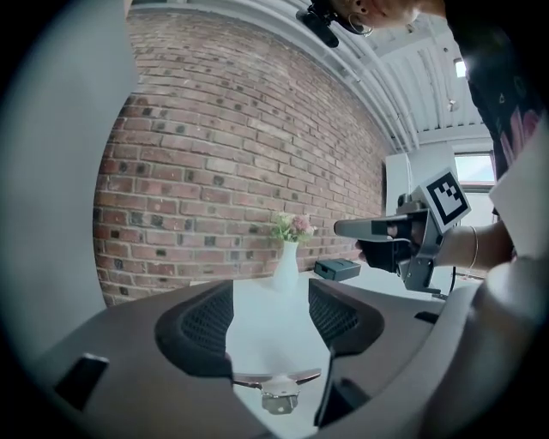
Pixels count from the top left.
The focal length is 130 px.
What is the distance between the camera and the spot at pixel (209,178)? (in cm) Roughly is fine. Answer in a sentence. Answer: In this image, the depth of the spot at pixel (209,178) is roughly 46cm.
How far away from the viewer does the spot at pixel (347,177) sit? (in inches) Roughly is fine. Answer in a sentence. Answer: The distance from the camera to the spot at pixel (347,177) is 36in.
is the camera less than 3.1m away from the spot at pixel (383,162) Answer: yes
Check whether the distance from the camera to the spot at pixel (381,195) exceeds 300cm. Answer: no
